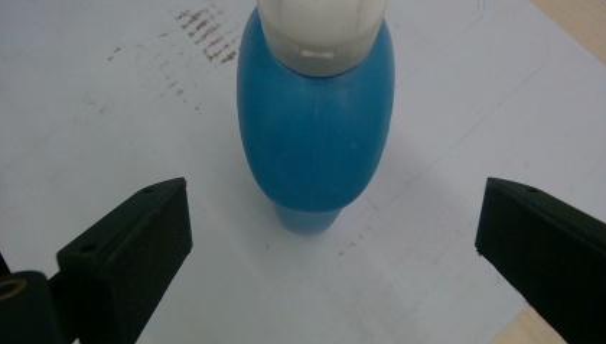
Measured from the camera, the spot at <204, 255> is 24.3 cm away.
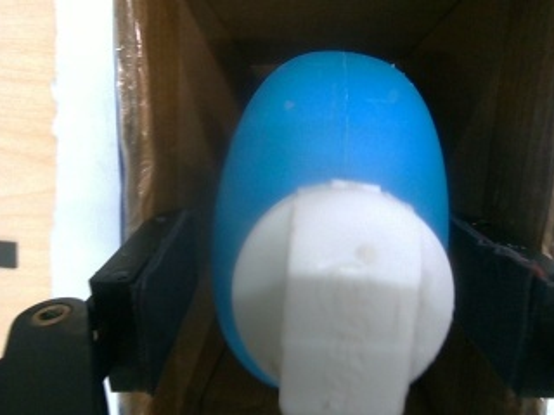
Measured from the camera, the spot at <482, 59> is 11.7 cm away.
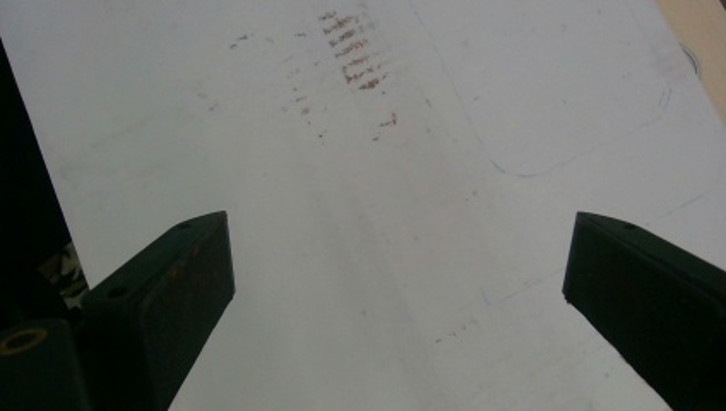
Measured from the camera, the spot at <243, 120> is 27.8 cm away.
